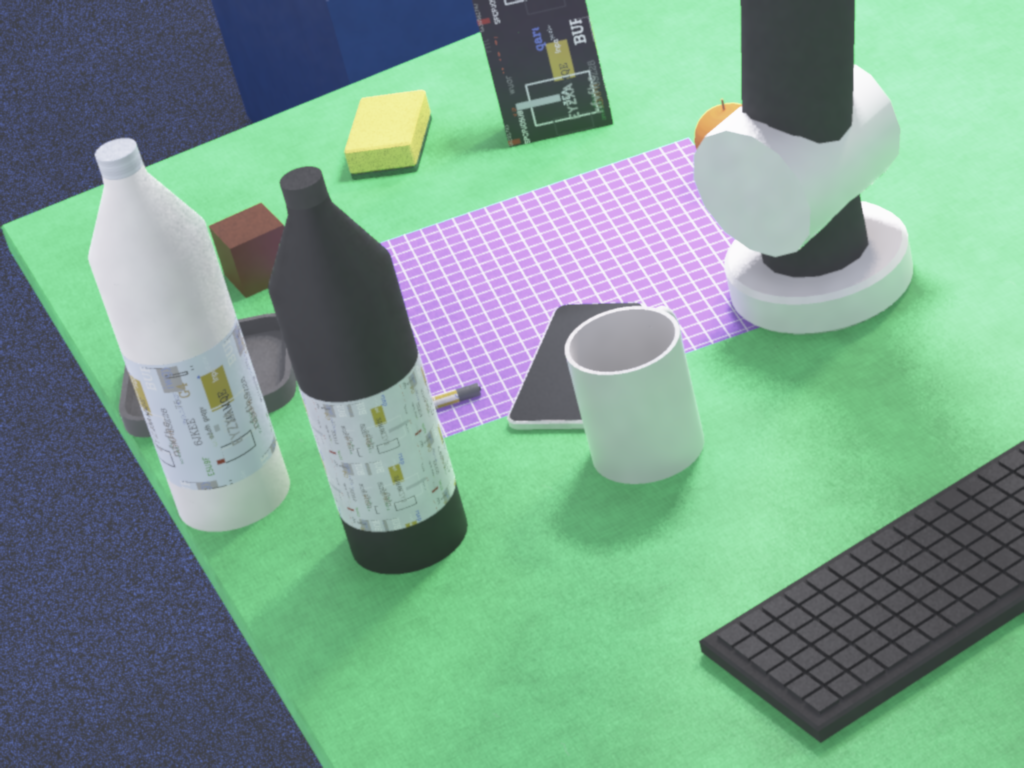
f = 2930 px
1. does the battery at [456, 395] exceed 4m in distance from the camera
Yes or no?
No
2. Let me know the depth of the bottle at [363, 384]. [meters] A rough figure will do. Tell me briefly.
2.0m, roughly.
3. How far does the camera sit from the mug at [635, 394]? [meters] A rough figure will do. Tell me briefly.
Looks like 2.1m.
